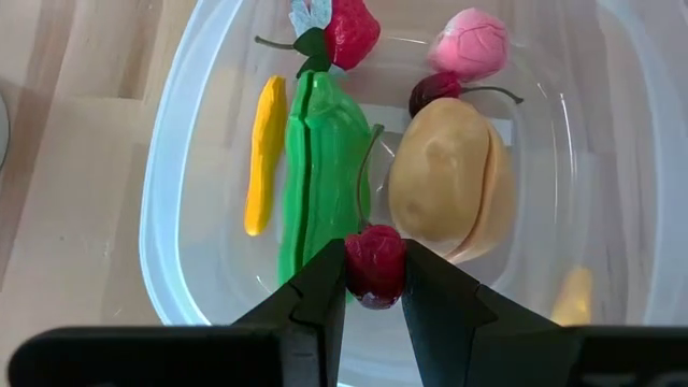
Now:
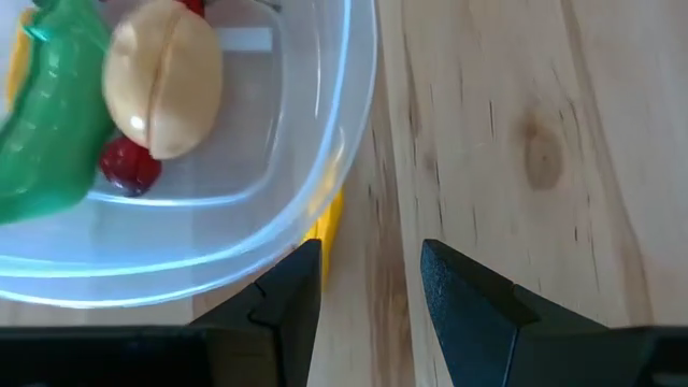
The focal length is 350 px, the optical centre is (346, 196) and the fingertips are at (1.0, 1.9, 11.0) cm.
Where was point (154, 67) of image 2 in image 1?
[478, 184]
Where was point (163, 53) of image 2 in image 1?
[488, 167]
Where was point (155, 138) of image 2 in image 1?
[463, 254]
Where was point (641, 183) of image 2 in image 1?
out of view
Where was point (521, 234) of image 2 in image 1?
out of view
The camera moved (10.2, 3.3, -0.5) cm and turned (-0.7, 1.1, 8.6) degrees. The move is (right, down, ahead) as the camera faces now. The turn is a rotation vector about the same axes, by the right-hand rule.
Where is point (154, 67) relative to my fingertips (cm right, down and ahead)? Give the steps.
Same point in image 1: (478, 184)
Lens distortion: small
Without the rotation = (478, 184) rotated by (0.7, -1.1, -8.6) degrees = (467, 161)
Disparity in x = 467 - 154 = 313 px
Pixels from centre = 467 - 346 = 121 px
Depth = (focal length × move right - pixels from centre × move ahead) / disparity = (350 × 10.2 - 121 × (-0.5)) / 313 = (3570 - (-60.5)) / 313 = 3630.5 / 313 = 11.6 cm
Right of the camera = (x - centre x) × depth / focal length = (154 - 346) × 11.6 / 350 = -6.4 cm
Down from the camera = (y - centre y) × depth / focal length = (67 - 196) × 11.6 / 350 = -4.3 cm
From the fingertips = (right, down, depth) - fingertips = (-6.4, -4.3, 11.6) - (1.0, 1.9, 11.0) = (-7.4, -6.2, 0.6) cm
Between the fingers? no
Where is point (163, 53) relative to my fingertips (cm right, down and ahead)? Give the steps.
Same point in image 1: (488, 167)
Lens distortion: small
Without the rotation = (488, 167) rotated by (0.7, -1.1, -8.6) degrees = (474, 143)
Disparity in x = 474 - 163 = 311 px
Pixels from centre = 474 - 346 = 128 px
Depth = (focal length × move right - pixels from centre × move ahead) / disparity = (350 × 10.2 - 128 × (-0.5)) / 311 = (3570 - (-64)) / 311 = 3634 / 311 = 11.7 cm
Right of the camera = (x - centre x) × depth / focal length = (163 - 346) × 11.7 / 350 = -6.1 cm
Down from the camera = (y - centre y) × depth / focal length = (53 - 196) × 11.7 / 350 = -4.8 cm
From the fingertips = (right, down, depth) - fingertips = (-6.1, -4.8, 11.7) - (1.0, 1.9, 11.0) = (-7.1, -6.7, 0.7) cm
Between the fingers? no
